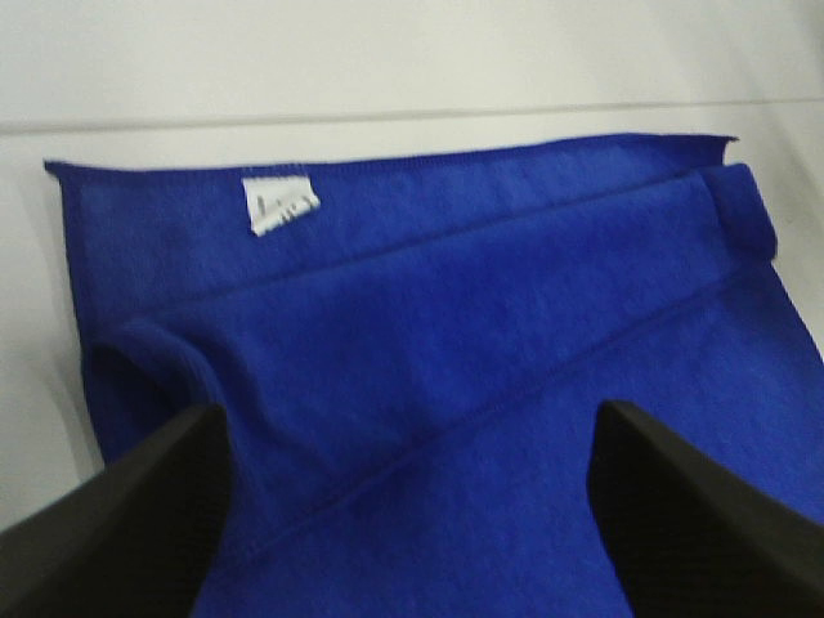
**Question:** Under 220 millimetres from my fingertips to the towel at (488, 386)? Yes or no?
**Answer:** yes

